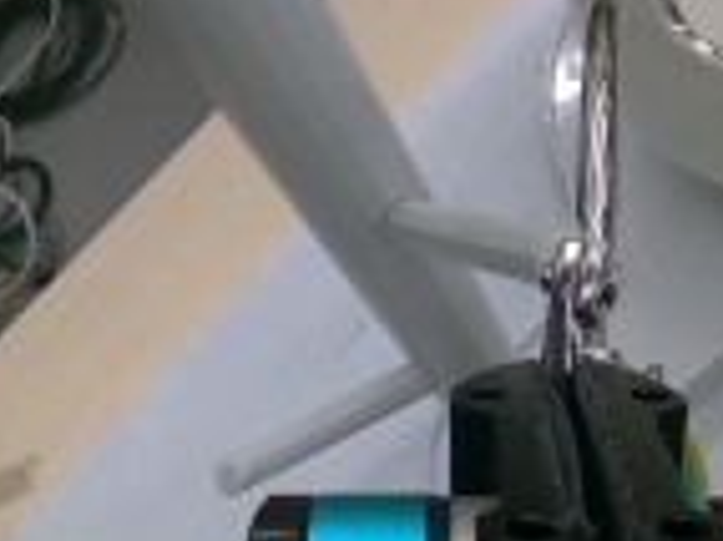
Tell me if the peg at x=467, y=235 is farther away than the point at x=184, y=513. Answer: No.
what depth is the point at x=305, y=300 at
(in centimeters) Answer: Along the camera's viewing axis, the point at x=305, y=300 is 34.5cm out.
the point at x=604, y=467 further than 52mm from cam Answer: Yes.
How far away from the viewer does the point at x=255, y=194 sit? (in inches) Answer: The distance between the lens and the point at x=255, y=194 is 15.5in.
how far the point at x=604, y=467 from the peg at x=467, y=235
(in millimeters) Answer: The straight-line distance between the point at x=604, y=467 and the peg at x=467, y=235 is 75mm.
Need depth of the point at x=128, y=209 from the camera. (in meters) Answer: The estimated depth of the point at x=128, y=209 from the camera is 0.414m.
